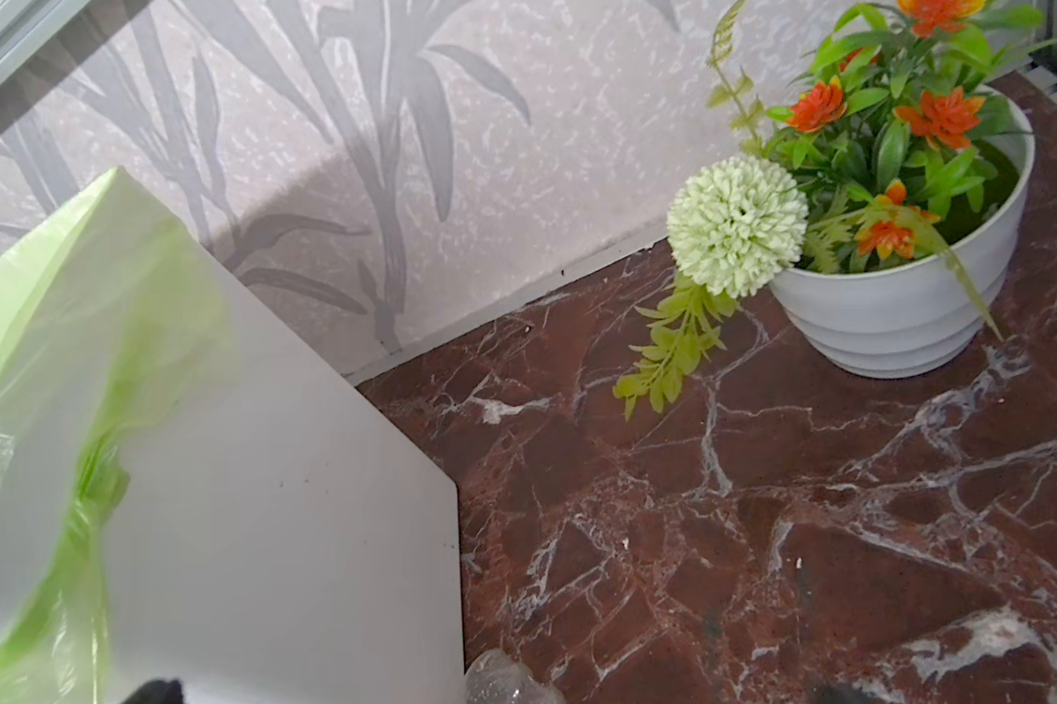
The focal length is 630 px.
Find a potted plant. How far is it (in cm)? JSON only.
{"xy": [881, 184], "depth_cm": 28.7}
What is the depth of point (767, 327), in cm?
43.9
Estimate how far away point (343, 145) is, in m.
0.527
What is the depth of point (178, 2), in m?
0.446
